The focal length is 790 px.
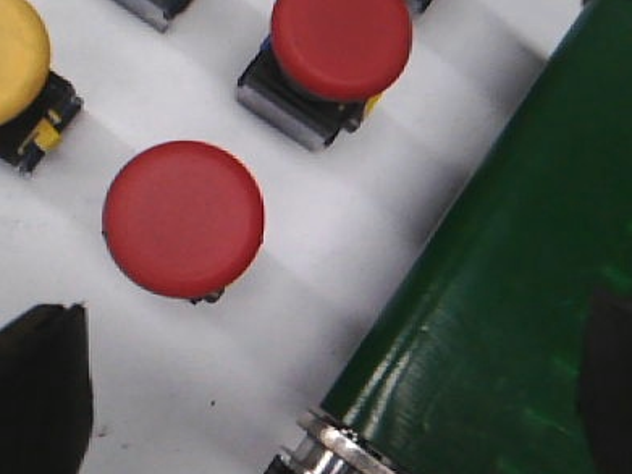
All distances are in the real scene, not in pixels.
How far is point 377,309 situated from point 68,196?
11.0 centimetres

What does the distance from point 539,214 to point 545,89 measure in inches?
1.53

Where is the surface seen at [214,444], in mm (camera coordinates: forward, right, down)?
(264, -33, 66)

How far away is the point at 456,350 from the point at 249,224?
64mm

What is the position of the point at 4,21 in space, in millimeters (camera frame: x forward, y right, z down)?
(189, -74, -51)

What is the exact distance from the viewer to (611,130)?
225 millimetres

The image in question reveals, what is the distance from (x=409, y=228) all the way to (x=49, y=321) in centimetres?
19.1

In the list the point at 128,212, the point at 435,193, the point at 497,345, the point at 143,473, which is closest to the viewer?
the point at 128,212

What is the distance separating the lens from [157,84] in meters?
0.27

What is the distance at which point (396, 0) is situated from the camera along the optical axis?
0.687 ft

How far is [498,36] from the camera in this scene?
0.30 meters

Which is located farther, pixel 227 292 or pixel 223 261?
pixel 227 292

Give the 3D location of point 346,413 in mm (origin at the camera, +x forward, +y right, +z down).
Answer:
(205, 8, 44)

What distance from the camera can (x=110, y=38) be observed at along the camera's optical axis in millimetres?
268

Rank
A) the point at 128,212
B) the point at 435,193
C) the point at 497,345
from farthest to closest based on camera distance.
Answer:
the point at 435,193 → the point at 497,345 → the point at 128,212

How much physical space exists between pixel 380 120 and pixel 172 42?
7.8 cm

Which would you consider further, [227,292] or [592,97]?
[227,292]

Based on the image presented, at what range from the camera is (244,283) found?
0.886 ft

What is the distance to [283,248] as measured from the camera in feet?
0.90

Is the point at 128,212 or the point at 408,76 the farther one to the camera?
the point at 408,76

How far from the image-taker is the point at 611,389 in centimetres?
10.9

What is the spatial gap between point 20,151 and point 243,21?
0.09 metres

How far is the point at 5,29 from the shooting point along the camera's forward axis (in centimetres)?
18.9
